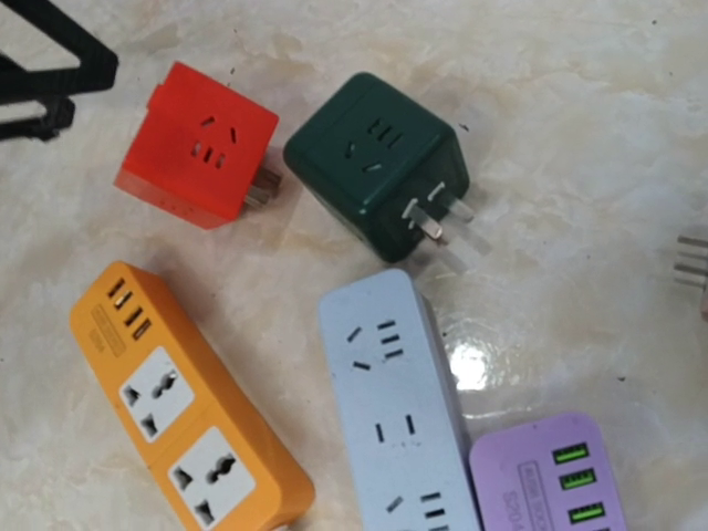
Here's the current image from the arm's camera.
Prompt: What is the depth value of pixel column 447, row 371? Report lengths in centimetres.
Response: 23.5 centimeters.

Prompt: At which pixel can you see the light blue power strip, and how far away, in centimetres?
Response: column 398, row 420, 21.4 centimeters

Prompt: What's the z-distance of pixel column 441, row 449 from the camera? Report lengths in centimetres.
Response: 20.4 centimeters.

